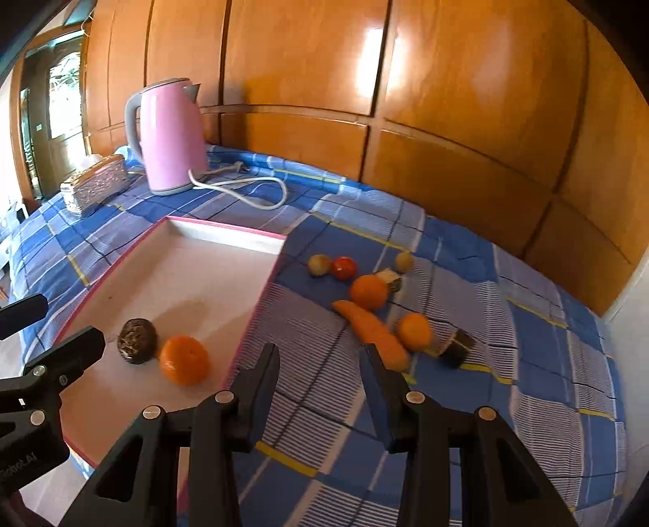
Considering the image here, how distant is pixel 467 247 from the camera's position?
1.203 feet

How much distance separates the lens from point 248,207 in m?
0.391

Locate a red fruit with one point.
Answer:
[345, 267]

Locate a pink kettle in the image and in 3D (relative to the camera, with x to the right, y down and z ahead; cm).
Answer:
[170,134], at (-28.1, -28.1, 34.8)

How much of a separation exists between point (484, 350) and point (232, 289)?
294 millimetres

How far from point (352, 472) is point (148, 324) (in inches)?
8.16

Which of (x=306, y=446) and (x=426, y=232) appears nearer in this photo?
(x=306, y=446)

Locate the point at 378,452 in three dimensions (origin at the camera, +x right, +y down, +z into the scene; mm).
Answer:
(46, 131, 157)

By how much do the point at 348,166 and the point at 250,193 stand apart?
8.06 inches

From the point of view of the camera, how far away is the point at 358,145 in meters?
0.432

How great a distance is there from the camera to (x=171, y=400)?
160 millimetres

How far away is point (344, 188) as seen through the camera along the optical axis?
0.480 metres

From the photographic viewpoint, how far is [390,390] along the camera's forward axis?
0.078m

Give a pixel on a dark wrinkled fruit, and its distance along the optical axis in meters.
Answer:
(137,340), 0.169 meters

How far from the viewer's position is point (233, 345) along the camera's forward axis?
0.210m

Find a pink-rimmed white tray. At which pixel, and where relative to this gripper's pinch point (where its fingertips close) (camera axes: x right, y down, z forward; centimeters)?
(227, 235), offset (-11.8, -9.7, 17.2)

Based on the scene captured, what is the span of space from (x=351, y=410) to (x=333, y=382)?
0.094 feet

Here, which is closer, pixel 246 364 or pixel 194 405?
pixel 194 405

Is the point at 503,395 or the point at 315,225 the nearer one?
the point at 503,395

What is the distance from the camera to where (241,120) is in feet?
1.566

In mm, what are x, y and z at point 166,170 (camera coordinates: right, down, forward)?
(-301, -221, 390)

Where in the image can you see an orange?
(185, 360)

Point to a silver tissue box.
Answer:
[95,187]
